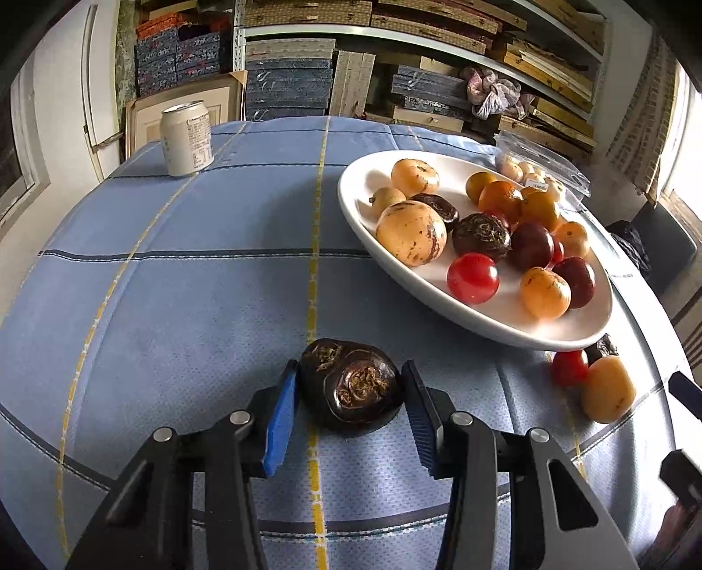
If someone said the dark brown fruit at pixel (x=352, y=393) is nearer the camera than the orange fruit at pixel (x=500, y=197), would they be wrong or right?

Right.

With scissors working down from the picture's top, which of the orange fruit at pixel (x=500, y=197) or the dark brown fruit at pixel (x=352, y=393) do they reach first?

The orange fruit.

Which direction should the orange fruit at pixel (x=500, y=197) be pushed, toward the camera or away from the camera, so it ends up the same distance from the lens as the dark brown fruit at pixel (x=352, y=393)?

Toward the camera.

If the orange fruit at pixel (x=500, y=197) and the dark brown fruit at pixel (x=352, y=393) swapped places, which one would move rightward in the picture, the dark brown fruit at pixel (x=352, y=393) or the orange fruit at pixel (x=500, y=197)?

The dark brown fruit.

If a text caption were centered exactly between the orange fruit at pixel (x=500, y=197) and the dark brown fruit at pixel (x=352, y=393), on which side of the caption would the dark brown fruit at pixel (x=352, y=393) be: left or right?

Left.

